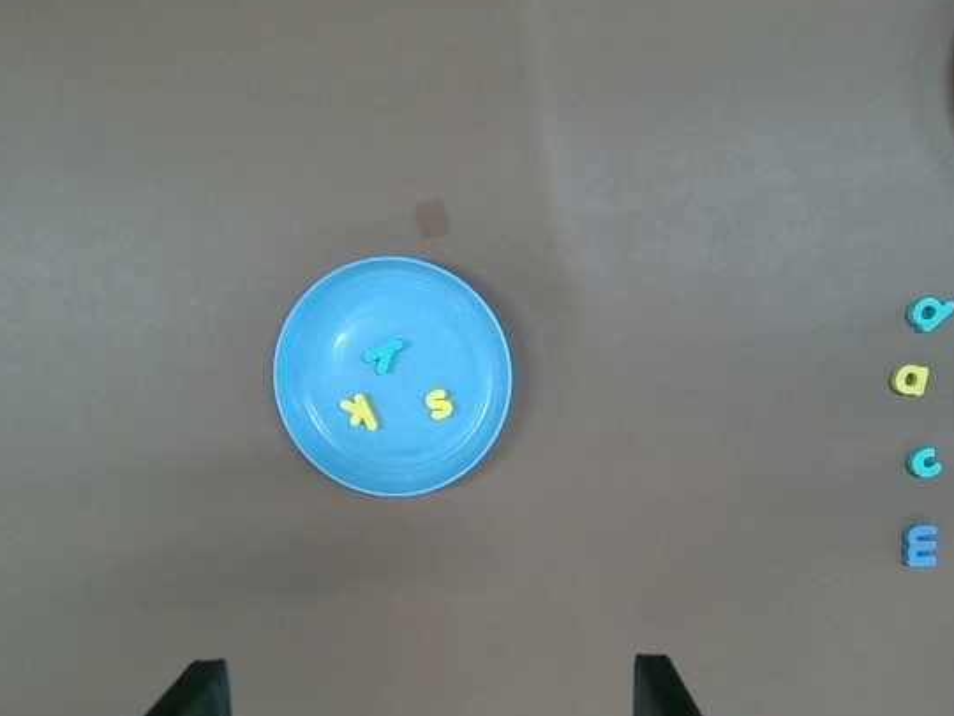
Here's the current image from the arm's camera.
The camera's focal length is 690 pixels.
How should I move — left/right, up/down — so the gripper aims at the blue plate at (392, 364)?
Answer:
63 millimetres left, then 65 millimetres up.
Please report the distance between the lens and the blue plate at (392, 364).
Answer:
581 millimetres.
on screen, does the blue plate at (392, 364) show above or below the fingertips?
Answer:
Above.
